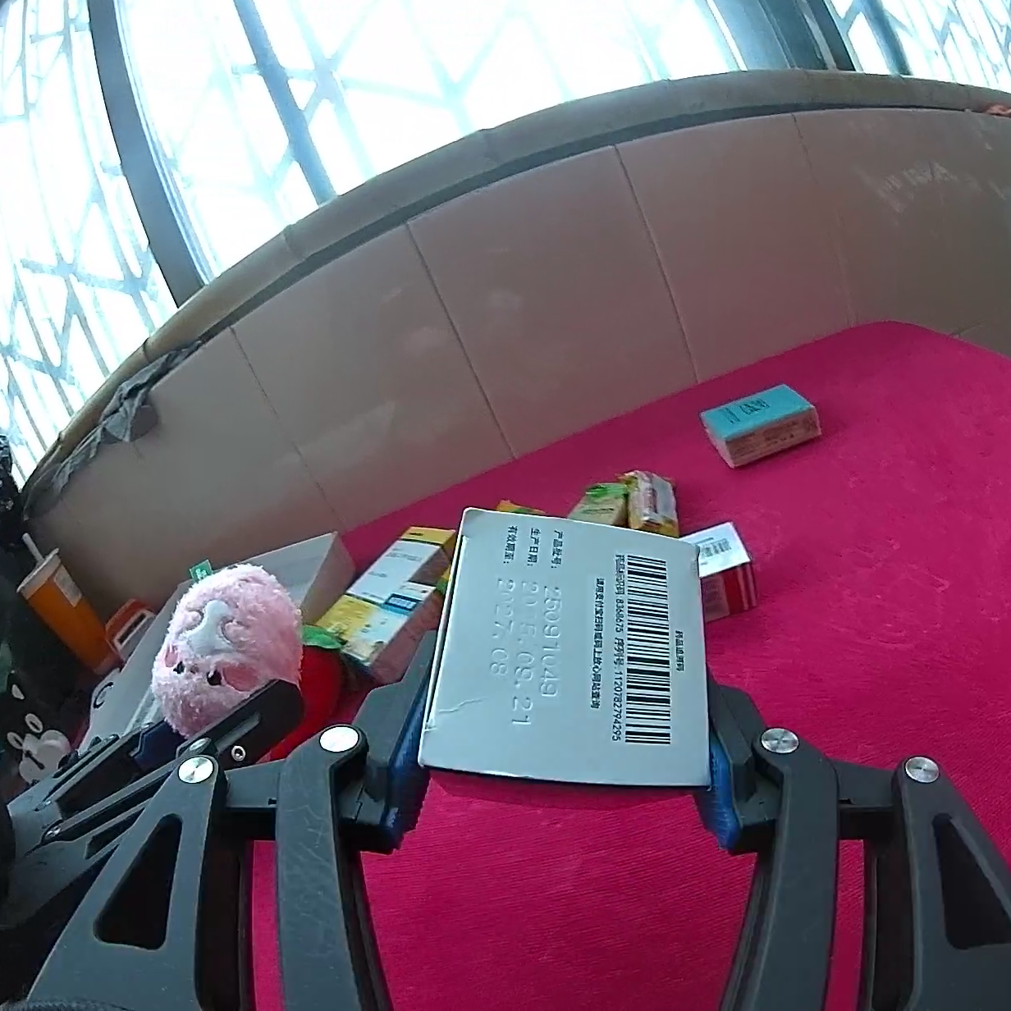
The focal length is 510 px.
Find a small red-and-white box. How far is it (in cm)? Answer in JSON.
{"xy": [722, 557], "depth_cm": 22.9}
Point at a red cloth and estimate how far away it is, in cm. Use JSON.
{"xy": [986, 564], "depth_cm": 18.3}
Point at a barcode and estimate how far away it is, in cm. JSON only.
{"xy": [644, 575], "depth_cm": 9.9}
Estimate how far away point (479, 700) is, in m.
0.081
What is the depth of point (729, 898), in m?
0.130
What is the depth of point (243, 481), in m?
0.472
